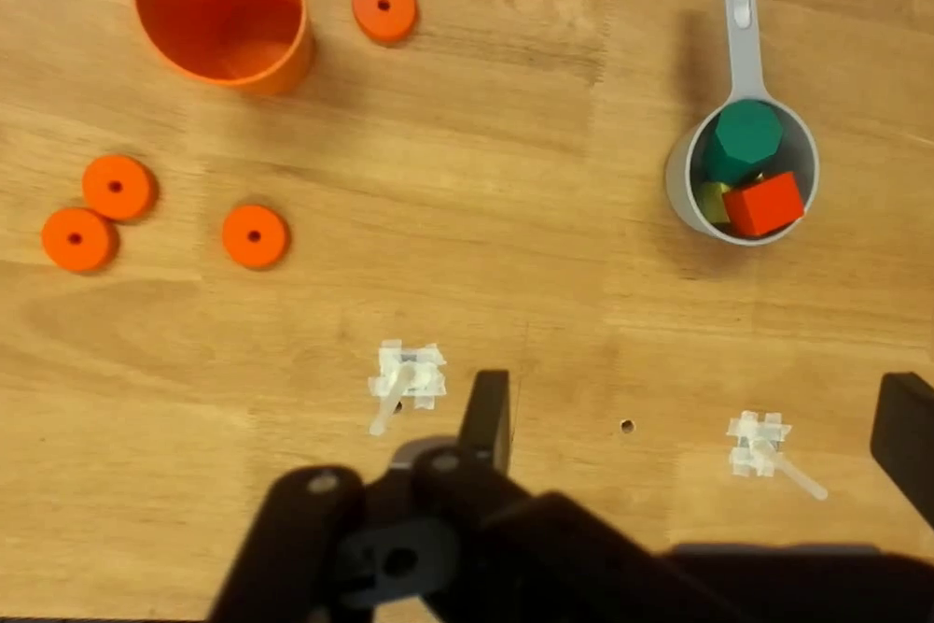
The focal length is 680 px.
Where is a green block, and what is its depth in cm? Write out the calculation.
Position in the image: (748, 131)
Edge pixels: (729, 184), (756, 102)
Size in pixels = sqrt((756 - 729)^2 + (184 - 102)^2) = 86 px
Actual size ≈ 4.9 cm
Depth = focal length * actual size / size in pixels = 680 * 4.9 / 86 = 38.7 cm
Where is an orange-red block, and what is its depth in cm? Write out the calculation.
Position in the image: (765, 205)
Edge pixels: (729, 218), (800, 195)
Size in pixels = sqrt((800 - 729)^2 + (218 - 195)^2) = 75 px
Actual size ≈ 4.3 cm
Depth = focal length * actual size / size in pixels = 680 * 4.3 / 75 = 39.0 cm
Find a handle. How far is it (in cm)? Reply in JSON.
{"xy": [748, 86], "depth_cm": 40.2}
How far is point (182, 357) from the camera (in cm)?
42.0
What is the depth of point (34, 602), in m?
0.42
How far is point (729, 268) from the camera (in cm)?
47.7
